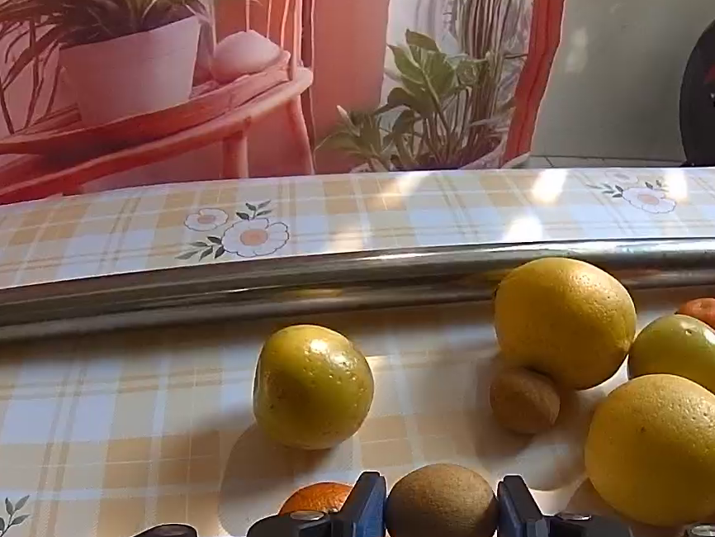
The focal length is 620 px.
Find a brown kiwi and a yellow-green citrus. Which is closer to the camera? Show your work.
Brown kiwi: pixel (441, 513), depth ≈ 13.6 cm
Yellow-green citrus: pixel (313, 385), depth ≈ 21.3 cm
Compare the depths: 13.6 < 21.3
Closer: brown kiwi
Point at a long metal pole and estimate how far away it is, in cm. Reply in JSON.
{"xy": [285, 277], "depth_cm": 27.5}
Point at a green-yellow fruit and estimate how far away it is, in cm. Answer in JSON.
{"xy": [682, 354], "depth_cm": 24.1}
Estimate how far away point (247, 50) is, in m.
0.562
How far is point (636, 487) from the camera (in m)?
0.203
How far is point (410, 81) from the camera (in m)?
0.774
